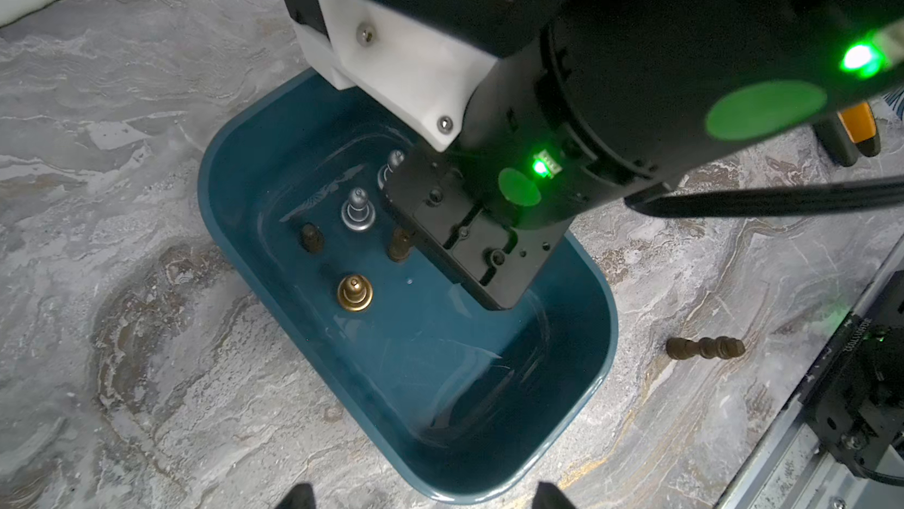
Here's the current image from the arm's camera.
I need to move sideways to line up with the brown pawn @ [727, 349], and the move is 21cm to the right.
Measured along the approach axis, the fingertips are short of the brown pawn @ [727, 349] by 15cm.
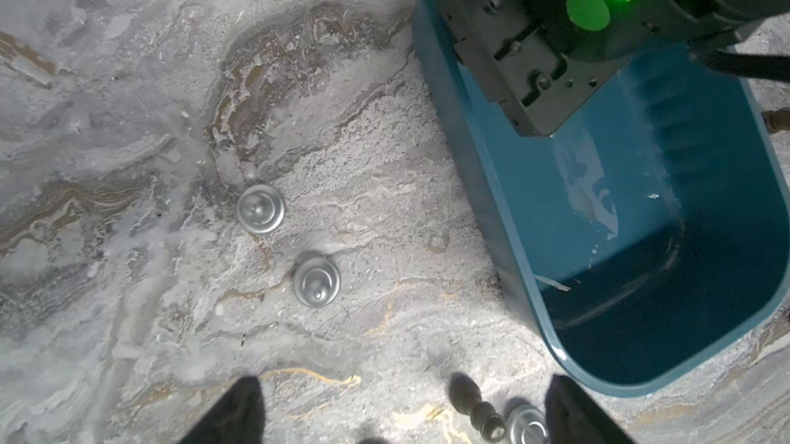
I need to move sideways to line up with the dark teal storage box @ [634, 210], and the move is 15cm to the right.
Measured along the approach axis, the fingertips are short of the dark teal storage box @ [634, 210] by 17cm.
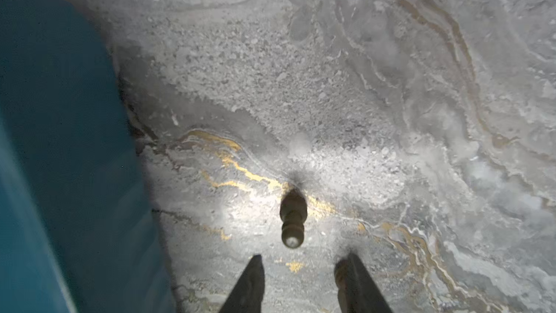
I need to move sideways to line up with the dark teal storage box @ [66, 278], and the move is 7cm to the left.
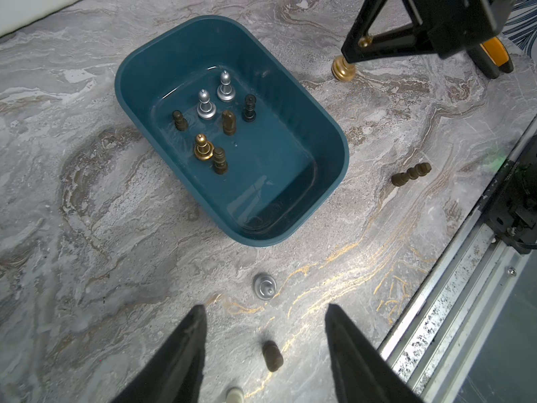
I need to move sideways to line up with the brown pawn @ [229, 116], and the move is 5cm to the left.
